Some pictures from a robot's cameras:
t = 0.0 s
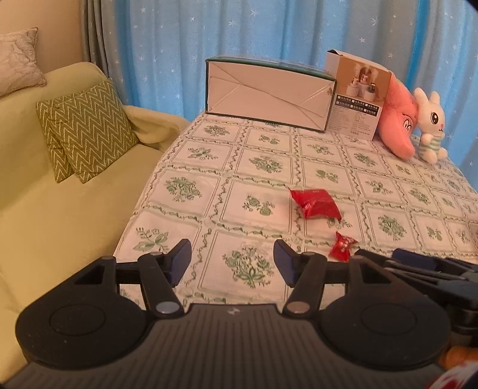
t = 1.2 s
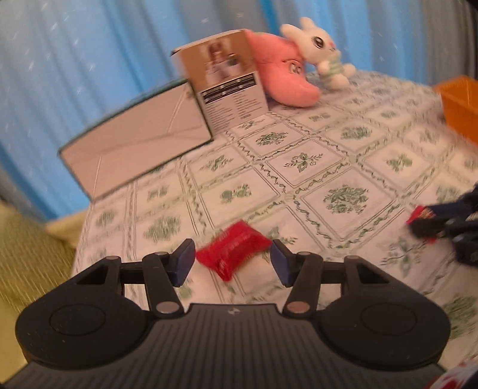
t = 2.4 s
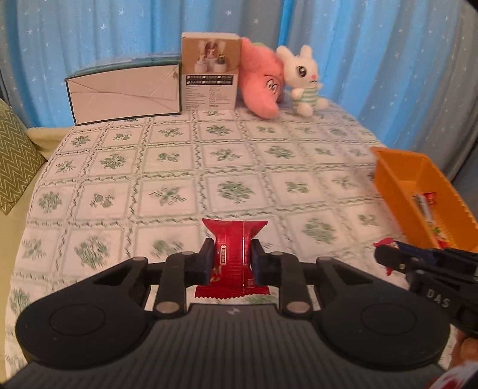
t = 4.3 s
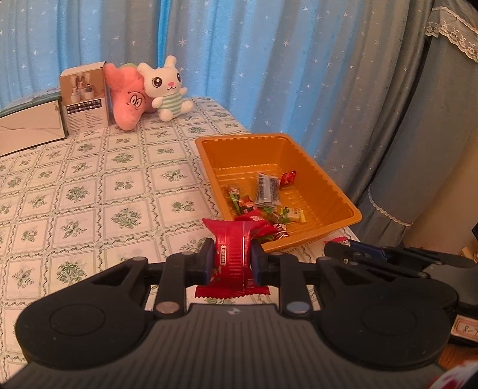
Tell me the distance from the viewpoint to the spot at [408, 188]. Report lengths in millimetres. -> The camera is 901 mm from the spot at [408, 188].
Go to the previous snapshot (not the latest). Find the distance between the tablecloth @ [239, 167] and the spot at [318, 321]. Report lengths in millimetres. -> About 327 mm, straight-line.
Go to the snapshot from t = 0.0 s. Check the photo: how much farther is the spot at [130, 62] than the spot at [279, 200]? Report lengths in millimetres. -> Roughly 666 mm farther from the camera.
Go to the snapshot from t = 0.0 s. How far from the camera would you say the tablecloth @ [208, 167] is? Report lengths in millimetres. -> That's 333 mm.
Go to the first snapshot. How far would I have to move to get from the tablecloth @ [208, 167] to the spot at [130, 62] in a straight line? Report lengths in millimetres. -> Close to 1030 mm.
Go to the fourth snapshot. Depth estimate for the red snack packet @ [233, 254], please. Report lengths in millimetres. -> I'd estimate 130 mm.
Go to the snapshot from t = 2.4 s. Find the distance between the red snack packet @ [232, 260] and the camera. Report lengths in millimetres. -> I'd estimate 130 mm.
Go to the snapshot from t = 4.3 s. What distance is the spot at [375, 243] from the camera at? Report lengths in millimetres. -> That's 1154 mm.
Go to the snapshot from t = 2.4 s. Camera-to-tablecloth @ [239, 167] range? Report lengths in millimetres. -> About 372 mm from the camera.
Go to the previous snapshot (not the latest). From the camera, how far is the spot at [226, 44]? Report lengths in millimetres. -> 423 mm, roughly.
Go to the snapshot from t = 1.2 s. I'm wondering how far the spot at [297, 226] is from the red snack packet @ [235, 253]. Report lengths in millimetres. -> I'd say 71 mm.
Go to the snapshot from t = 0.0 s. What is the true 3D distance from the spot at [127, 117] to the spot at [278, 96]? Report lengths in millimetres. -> Straight line: 833 mm.
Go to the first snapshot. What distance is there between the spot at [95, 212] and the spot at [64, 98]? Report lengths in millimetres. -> Close to 542 mm.
